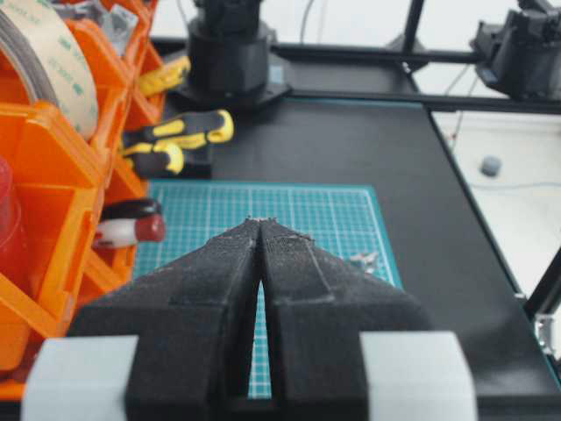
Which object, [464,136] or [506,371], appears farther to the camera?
[464,136]

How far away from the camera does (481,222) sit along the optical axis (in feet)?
2.171

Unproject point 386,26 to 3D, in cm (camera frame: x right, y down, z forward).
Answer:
(40.8, -63.7, 196.6)

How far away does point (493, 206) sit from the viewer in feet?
6.017

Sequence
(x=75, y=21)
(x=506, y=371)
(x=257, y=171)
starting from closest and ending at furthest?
(x=75, y=21) → (x=506, y=371) → (x=257, y=171)

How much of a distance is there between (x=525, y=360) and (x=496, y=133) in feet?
6.054

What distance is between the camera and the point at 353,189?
688 mm

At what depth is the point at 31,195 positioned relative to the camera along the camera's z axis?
0.915 feet

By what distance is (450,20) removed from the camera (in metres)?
1.953

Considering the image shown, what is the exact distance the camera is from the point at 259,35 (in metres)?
0.776

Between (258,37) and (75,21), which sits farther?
(258,37)

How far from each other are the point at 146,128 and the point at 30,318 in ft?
0.897

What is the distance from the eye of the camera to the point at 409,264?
1.956 feet

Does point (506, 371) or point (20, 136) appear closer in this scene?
point (20, 136)

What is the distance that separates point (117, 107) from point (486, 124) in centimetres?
212.1

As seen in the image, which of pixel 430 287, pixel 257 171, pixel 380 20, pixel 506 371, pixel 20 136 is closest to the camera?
pixel 20 136

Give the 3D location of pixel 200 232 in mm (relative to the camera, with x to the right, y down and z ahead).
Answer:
(-76, 28, 605)

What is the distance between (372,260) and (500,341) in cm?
14.3

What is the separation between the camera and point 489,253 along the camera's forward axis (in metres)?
0.621

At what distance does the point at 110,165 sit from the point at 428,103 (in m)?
0.660

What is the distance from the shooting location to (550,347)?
52.5cm

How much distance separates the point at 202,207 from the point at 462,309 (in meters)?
0.298

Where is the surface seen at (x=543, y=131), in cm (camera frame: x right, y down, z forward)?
(110.0, -30.6, 223.4)
